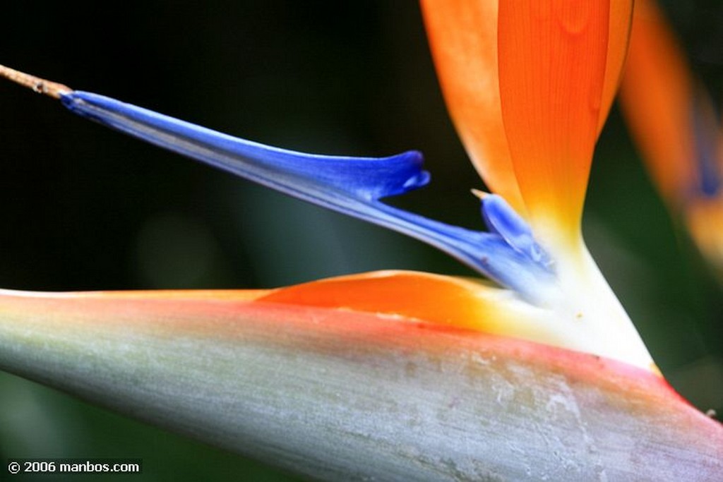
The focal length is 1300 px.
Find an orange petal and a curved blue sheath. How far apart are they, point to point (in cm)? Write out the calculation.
Orange petal: pixel (398, 297), depth ≈ 20.7 cm
Curved blue sheath: pixel (339, 188), depth ≈ 20.4 cm
Offset in the image plane ≈ 2.0 cm
Depth offset = 20.7 − 20.4 = 0.3 cm
Total distance = √(offset in the image plane² + depth offset²) = √(2.0² + 0.3²) = 2.0 cm
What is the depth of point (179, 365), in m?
0.199
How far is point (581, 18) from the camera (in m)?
0.198
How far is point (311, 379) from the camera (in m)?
0.199
